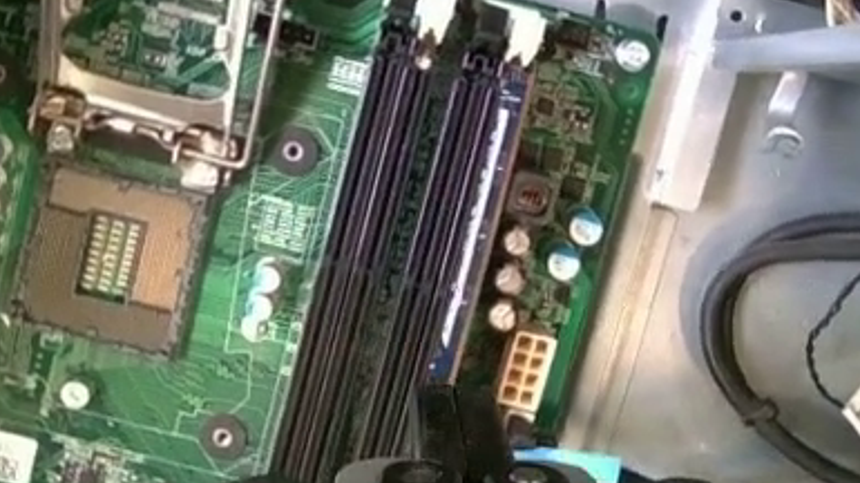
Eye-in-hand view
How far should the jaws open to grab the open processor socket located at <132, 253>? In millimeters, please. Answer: Something like 41 mm.
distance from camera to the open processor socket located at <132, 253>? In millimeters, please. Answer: I'd say 219 mm.
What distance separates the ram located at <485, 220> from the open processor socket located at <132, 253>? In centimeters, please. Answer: Roughly 8.8 cm.
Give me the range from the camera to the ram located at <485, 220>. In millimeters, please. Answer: 202 mm or so.
